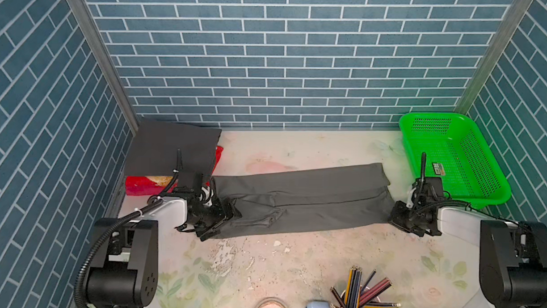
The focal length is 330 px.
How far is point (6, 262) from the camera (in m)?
0.667
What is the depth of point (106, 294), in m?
0.474
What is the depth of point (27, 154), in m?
0.729
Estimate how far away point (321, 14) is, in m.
0.929
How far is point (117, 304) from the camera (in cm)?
47.8
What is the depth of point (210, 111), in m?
1.211
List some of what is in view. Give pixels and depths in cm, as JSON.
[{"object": "green plastic basket", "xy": [456, 154], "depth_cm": 116.4}, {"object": "bundle of coloured pencils", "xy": [359, 306], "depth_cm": 75.8}]
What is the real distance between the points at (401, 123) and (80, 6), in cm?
102.7
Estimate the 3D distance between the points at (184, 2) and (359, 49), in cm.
52.9
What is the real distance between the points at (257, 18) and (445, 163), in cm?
78.5
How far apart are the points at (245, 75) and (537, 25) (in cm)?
82.3
